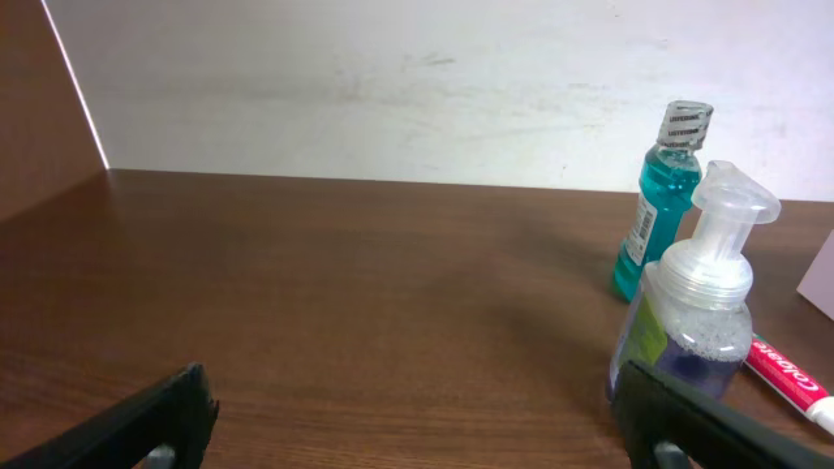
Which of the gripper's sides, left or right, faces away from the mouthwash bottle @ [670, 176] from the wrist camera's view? Left.
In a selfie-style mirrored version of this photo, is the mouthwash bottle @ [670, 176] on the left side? Yes.
